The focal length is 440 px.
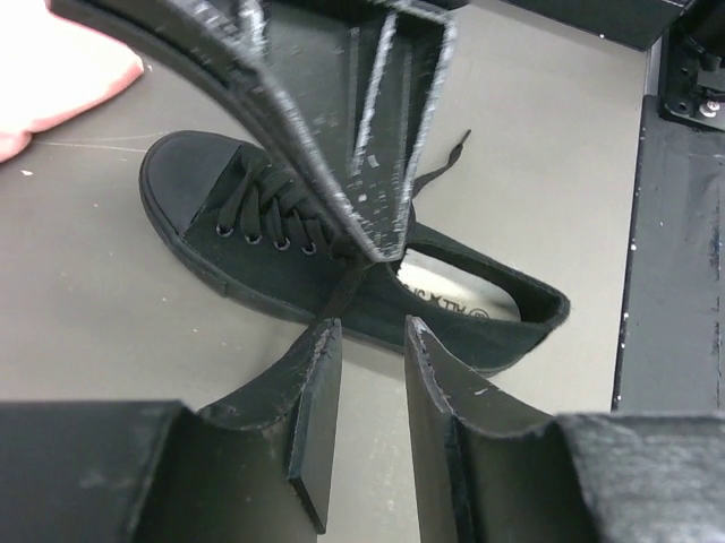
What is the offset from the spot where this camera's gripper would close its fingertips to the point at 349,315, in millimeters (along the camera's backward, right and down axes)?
(-88, -11, 4)

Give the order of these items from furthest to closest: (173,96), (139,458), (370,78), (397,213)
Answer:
1. (173,96)
2. (397,213)
3. (370,78)
4. (139,458)

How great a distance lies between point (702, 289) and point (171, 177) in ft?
1.165

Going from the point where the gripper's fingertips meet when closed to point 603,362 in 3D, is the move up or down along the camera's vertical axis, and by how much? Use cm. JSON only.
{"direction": "down", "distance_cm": 3.9}

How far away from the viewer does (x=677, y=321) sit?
0.964 ft

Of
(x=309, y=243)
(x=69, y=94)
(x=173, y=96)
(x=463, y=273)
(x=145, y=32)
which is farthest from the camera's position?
(x=173, y=96)

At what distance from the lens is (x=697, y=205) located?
332 mm

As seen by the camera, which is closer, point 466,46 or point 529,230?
point 529,230

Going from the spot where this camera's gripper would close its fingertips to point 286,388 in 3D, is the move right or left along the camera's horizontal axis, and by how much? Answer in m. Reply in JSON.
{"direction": "left", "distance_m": 0.017}

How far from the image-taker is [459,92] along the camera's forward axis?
13.80 inches

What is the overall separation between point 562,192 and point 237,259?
237 millimetres

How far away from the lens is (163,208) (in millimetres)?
247

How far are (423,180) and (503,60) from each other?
14.4 cm

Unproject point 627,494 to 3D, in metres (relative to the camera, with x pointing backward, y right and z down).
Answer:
(-0.030, 0.018, 0.015)

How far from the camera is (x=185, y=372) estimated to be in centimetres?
25.1

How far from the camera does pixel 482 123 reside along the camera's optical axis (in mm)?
342

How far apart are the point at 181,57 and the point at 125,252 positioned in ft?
0.635

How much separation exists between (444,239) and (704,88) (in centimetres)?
30.4

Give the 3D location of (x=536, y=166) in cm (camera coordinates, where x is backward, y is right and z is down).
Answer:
(-33.2, 12.7, -7.9)

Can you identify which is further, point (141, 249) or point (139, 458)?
point (141, 249)

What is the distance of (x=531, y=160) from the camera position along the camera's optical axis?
334 millimetres

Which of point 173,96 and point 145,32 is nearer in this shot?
point 145,32

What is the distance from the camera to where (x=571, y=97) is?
1.187 feet

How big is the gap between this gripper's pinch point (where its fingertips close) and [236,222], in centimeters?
12.7

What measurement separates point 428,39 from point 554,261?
8.32 inches

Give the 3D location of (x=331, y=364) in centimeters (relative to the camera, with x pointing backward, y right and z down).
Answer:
(-11.4, -0.9, 2.4)

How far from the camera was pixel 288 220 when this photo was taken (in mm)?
236
